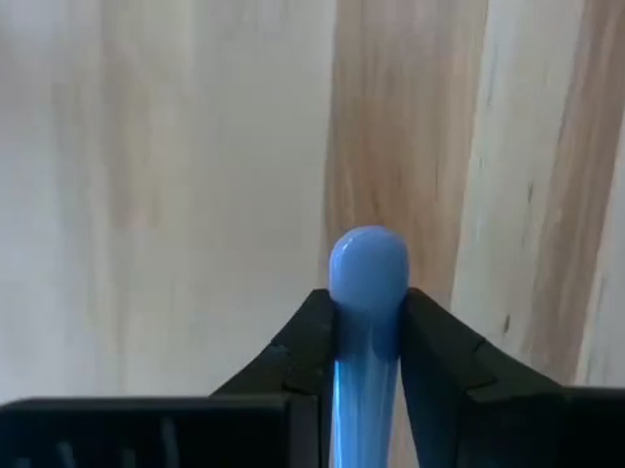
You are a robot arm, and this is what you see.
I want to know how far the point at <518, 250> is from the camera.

12.8 cm, roughly.

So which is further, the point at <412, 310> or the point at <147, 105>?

It's the point at <147, 105>.

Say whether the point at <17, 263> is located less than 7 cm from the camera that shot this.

no

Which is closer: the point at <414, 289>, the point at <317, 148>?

The point at <414, 289>.

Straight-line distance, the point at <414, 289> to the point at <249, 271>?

I get 5.9 cm.

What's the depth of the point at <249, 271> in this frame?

The point at <249, 271> sits about 13.8 cm away.

